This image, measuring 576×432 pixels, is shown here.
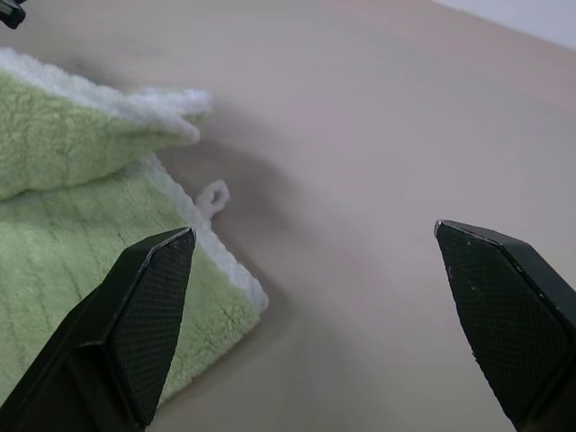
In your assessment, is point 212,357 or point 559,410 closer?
point 559,410

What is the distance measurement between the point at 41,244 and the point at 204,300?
0.083m

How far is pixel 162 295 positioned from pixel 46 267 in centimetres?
11.7

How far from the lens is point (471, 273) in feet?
0.278

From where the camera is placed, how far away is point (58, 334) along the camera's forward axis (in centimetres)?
6.0

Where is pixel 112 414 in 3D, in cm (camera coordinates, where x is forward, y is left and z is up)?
(6.2, 3.0, -3.5)

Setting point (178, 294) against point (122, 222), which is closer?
point (178, 294)

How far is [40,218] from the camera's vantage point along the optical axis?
6.83 inches

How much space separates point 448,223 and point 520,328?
0.116ft

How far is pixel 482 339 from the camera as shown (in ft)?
0.261

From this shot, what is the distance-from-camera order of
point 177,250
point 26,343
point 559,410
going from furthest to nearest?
point 26,343 > point 177,250 > point 559,410

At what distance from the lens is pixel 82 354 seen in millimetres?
57

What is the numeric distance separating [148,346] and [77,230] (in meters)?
0.126

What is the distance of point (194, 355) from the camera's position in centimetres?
14.8

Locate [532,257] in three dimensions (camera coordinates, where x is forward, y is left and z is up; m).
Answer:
(0.072, -0.051, -0.009)

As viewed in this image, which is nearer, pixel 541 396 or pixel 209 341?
pixel 541 396

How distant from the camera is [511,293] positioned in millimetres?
70

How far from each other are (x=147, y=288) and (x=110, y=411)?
0.073 ft

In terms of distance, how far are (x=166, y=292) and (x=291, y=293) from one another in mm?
104

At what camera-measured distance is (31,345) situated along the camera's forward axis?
144mm

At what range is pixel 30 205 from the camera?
17.6 cm

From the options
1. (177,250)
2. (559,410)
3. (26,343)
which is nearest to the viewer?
(559,410)

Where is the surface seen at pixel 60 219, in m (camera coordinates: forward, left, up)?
(0.174, 0.110, -0.002)
